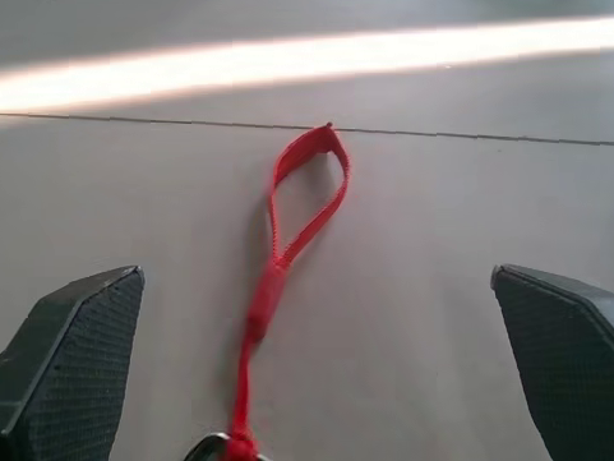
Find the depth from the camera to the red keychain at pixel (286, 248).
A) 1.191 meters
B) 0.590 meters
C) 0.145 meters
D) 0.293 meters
C)
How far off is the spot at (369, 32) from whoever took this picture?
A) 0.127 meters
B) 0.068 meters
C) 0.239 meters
C)
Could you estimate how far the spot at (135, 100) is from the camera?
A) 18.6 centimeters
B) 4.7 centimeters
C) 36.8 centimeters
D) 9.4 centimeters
A)
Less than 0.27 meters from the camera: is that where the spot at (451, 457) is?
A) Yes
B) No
A)
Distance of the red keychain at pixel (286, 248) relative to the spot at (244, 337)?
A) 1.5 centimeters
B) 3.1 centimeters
B)
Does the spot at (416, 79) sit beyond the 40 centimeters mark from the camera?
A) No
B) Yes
A)
